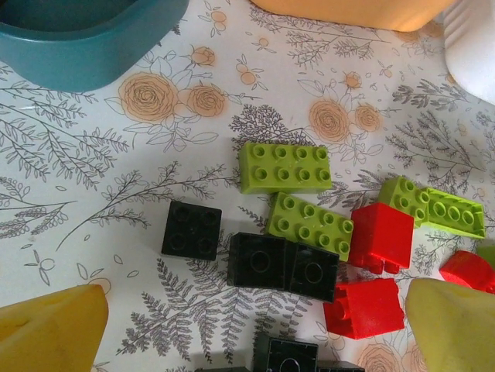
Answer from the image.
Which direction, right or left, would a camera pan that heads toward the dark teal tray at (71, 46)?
Left
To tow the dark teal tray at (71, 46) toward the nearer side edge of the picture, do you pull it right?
No
